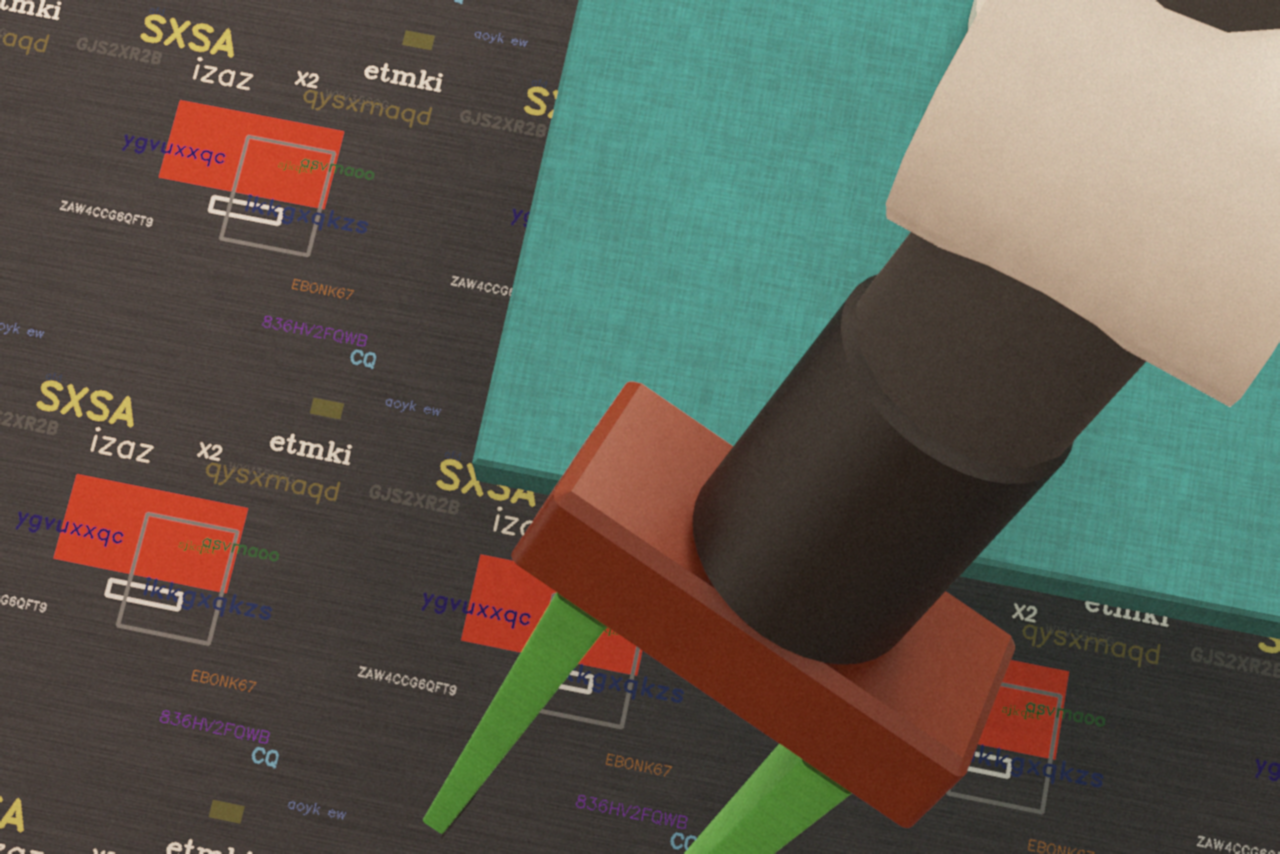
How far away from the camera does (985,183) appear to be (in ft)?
1.589

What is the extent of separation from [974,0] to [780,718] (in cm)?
46.8

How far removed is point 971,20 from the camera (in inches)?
38.91

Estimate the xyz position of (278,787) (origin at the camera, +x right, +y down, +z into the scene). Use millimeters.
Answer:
(-261, 260, 1802)

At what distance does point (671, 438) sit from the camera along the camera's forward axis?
2.014 feet

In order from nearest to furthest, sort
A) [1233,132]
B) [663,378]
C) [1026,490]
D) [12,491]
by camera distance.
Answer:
[1233,132]
[1026,490]
[663,378]
[12,491]

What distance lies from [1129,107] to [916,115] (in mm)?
525

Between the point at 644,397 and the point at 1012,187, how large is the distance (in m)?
0.159

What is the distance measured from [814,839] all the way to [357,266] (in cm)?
55.5

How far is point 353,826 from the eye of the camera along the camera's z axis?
5.887 ft

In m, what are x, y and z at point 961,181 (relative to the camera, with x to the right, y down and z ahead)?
(0.063, -0.048, 0.486)

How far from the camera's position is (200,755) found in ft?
5.934

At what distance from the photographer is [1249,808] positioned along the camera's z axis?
1.800m

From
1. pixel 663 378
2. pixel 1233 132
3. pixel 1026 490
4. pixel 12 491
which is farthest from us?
pixel 12 491

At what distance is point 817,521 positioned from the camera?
0.557 meters

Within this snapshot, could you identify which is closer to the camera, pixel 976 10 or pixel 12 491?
pixel 976 10

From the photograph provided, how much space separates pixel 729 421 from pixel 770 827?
0.335m

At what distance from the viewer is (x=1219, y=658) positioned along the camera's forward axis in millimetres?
1831

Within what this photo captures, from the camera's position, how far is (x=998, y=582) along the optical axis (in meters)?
0.965

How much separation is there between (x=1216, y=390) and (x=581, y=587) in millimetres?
170

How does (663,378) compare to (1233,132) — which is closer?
(1233,132)

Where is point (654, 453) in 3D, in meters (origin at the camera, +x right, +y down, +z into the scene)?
(0.004, 0.006, 0.608)
